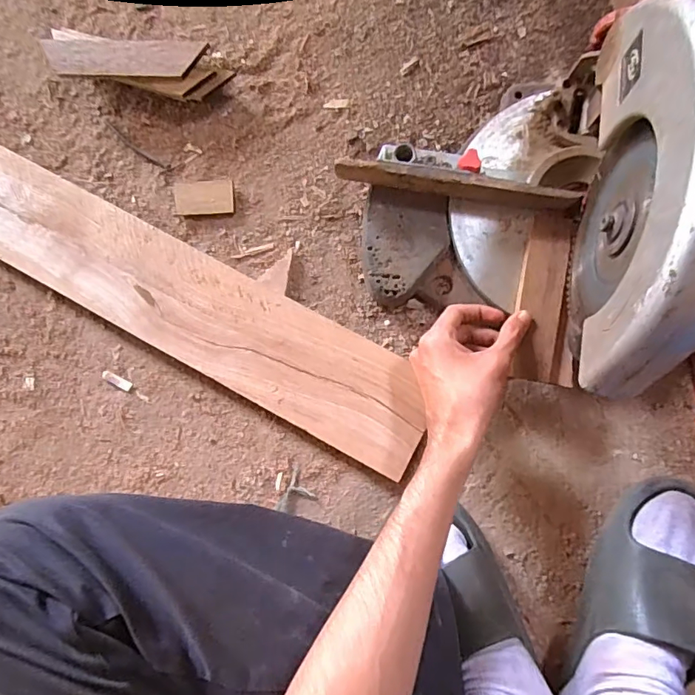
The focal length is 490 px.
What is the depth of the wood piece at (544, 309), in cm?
44.0
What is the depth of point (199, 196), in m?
0.51
